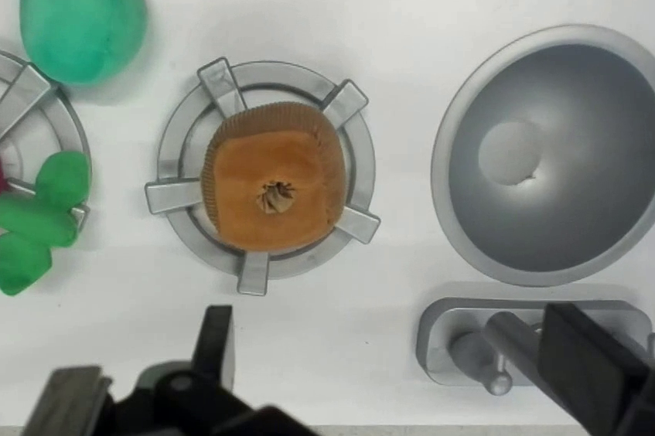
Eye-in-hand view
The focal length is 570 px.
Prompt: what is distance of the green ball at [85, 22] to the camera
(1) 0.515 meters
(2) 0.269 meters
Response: (2)

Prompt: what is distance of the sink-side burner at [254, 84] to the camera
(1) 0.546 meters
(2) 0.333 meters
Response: (2)

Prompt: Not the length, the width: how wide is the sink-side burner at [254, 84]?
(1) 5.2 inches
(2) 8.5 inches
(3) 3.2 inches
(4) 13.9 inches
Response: (1)

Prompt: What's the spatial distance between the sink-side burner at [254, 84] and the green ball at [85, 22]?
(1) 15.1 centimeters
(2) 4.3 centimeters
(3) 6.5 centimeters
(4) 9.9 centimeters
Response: (4)

